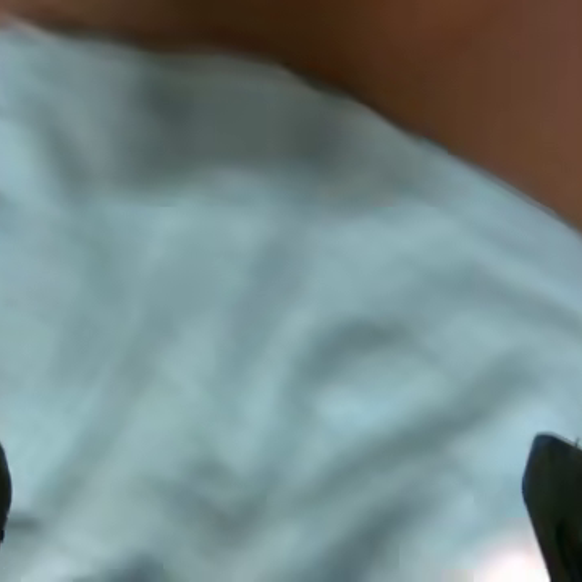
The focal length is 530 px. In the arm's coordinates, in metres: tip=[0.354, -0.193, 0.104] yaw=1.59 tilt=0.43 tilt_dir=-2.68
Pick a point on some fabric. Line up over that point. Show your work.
Fabric: pixel (264, 325)
Where the gripper would land: (319, 366)
Gap right in the image ≈ -0.023 m
Gap up in the image ≈ 0.015 m
Image right, in the arm's axes = (cos(yaw), sin(yaw)) = (cos(1.59), sin(1.59)) = (-0.019, 1.000)
Image up, in the arm's axes = (-sin(yaw), cos(yaw)) = (-1.000, -0.019)
Move = gap right · image right + gap up · image up = -0.023 · (-0.019, 1.000) + 0.015 · (-1.000, -0.019) = (-0.015, -0.023) m
New position = tip + move = (0.354, -0.193) + (-0.015, -0.023) = (0.339, -0.216) m
Distance to move = √((-0.015)² + (-0.023)²) = 0.027 m
Lined up already (within 0.02 m)? 0.027 ≥ 0.02, so no
